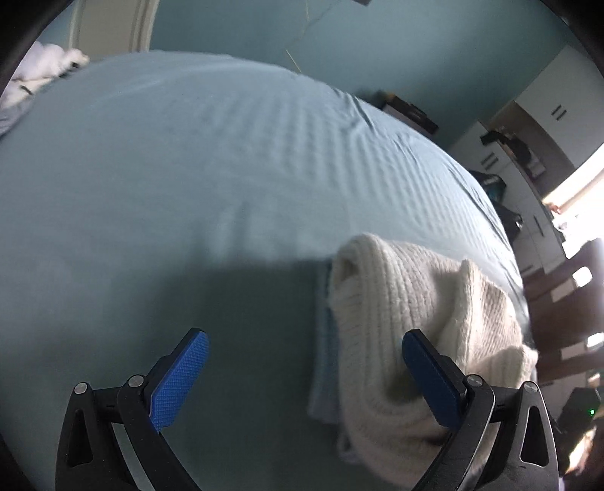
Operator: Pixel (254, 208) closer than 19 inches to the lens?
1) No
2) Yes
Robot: 2)
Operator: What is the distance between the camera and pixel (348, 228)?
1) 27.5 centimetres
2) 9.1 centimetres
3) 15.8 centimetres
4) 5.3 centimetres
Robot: 1)
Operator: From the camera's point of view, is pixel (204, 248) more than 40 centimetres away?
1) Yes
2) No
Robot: 2)
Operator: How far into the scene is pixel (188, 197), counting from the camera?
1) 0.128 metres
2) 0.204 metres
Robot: 2)
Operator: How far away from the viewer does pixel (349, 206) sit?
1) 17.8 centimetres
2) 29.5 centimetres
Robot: 2)
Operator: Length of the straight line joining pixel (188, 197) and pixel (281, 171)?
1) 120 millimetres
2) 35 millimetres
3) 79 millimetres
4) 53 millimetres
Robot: 1)
